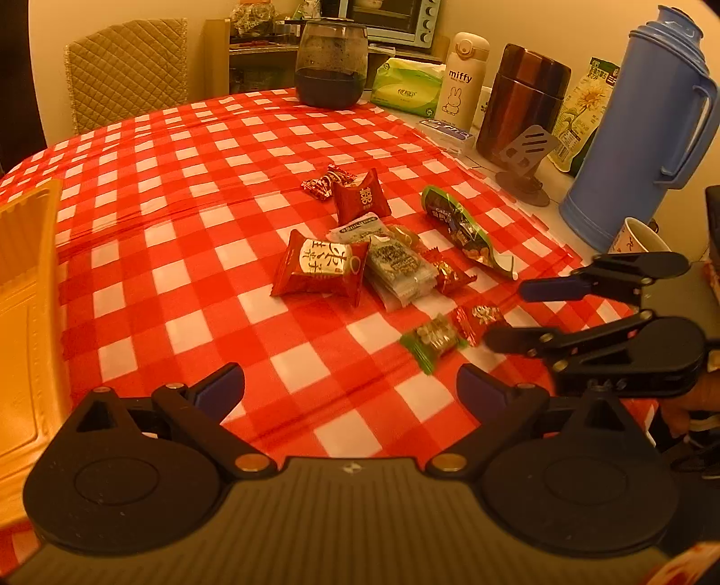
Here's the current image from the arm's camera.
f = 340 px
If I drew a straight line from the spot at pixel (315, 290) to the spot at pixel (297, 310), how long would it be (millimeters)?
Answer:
19 millimeters
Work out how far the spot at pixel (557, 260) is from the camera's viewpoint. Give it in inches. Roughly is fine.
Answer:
The spot at pixel (557, 260) sits about 12 inches away.
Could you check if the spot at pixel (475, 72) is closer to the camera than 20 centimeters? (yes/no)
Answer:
no
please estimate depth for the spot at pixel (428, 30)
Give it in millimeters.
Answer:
About 1096 millimeters.
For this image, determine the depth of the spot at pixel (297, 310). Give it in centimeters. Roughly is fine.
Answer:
23 centimeters.
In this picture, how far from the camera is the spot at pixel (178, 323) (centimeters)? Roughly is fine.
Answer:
That's 21 centimeters.
